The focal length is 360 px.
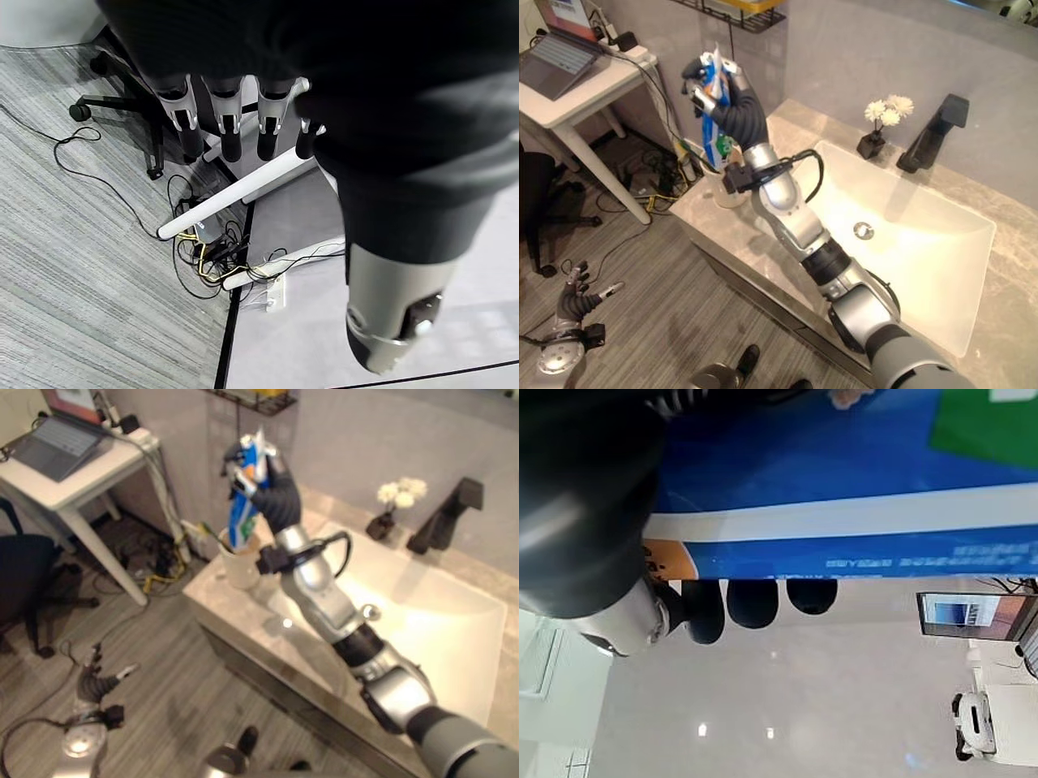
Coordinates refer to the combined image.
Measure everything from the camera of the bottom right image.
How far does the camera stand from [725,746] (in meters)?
1.329

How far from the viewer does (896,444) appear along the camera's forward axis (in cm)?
8.2

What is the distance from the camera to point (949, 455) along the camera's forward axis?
8.1 cm

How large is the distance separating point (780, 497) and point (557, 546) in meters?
0.049

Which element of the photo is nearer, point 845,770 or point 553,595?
point 553,595

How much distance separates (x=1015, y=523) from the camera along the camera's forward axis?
85mm

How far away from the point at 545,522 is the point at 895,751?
1.312 metres

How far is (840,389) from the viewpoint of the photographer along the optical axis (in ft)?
0.263

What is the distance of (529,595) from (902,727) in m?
1.304

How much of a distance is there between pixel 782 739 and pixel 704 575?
4.288ft

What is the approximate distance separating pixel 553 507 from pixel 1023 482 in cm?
8.9

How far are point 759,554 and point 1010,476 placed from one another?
0.053 meters

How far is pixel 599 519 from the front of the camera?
0.060 metres

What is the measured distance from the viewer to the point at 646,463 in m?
0.061

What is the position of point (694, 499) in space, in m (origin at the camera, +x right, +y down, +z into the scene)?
(-0.020, -0.020, 0.085)

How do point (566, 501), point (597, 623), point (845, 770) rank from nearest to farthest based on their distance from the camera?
point (566, 501) → point (597, 623) → point (845, 770)

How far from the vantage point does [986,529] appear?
0.287 feet

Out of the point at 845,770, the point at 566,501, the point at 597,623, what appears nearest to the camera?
the point at 566,501

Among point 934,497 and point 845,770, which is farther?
point 845,770

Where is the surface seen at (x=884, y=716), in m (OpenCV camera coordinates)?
(0.333, 0.431, 1.240)

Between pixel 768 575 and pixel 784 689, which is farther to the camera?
pixel 784 689

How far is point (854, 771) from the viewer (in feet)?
3.910

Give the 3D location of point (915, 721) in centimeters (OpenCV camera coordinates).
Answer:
(41.7, 43.1, 121.4)
